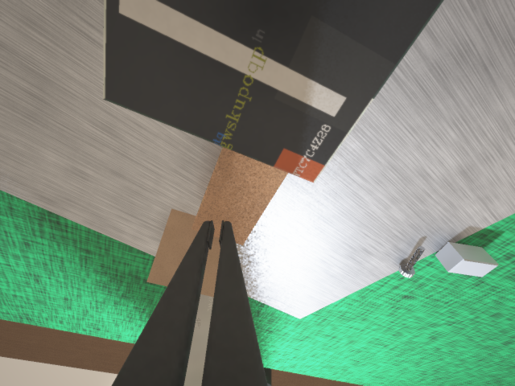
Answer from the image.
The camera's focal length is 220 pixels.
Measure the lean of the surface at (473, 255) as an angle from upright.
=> 0 degrees.
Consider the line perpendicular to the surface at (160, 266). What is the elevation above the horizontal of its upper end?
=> 56 degrees.
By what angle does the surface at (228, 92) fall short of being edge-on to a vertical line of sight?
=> 90 degrees.
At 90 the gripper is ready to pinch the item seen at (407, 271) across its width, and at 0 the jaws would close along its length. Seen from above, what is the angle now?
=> 88 degrees.
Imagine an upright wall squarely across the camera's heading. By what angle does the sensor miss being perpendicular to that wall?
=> 36 degrees.
